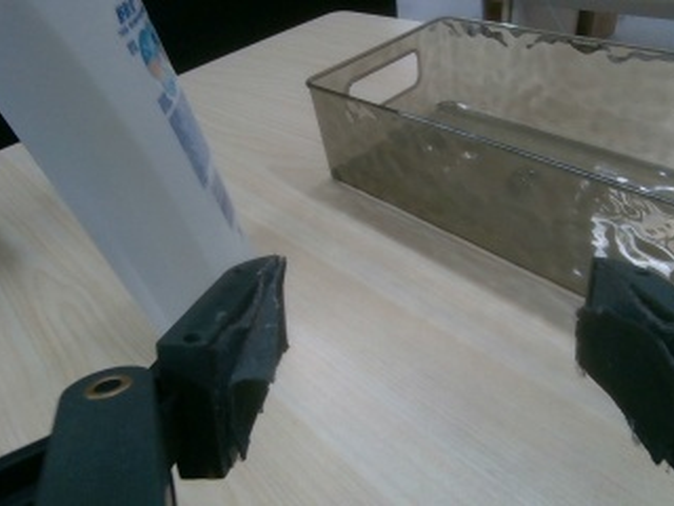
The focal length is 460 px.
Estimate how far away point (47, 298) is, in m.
0.30
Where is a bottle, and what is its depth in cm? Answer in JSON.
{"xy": [64, 57], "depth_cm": 14.7}
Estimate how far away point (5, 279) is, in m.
0.32
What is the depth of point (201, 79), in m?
0.55
